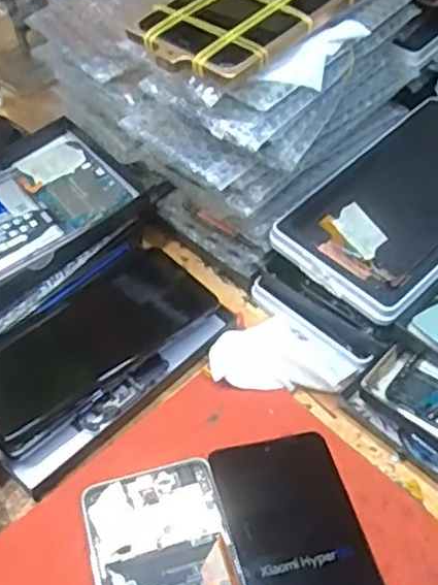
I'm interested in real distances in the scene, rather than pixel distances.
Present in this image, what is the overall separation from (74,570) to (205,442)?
101 millimetres

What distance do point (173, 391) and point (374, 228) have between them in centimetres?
16.5

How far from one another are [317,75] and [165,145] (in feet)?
0.321

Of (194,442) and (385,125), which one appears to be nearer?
(194,442)

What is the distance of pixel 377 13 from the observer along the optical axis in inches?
17.00

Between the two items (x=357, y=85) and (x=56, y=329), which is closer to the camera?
(x=357, y=85)

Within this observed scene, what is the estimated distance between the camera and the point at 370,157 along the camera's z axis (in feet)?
1.559

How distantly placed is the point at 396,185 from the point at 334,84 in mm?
87

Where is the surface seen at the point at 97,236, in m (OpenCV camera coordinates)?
(-0.083, -0.038, 0.465)

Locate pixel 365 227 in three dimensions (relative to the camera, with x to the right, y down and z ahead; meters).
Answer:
(0.094, -0.041, 0.442)

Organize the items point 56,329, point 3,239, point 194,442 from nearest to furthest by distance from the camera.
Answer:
1. point 194,442
2. point 3,239
3. point 56,329

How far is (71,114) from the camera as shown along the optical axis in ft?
1.690

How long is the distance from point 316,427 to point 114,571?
0.143 metres

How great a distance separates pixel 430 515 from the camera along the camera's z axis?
0.372 meters

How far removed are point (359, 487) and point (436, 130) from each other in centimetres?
26.0

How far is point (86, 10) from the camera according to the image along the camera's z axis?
466 mm

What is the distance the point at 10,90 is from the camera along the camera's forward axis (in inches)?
24.49

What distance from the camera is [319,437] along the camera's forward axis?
40.1 centimetres

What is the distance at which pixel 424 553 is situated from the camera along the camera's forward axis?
357 millimetres

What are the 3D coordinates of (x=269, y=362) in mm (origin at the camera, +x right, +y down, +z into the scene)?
(32, 45, 430)

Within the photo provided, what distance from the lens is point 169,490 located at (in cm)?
37.5

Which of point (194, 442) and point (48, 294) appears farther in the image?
point (48, 294)

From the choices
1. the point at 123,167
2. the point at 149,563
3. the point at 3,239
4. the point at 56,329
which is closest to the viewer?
the point at 149,563
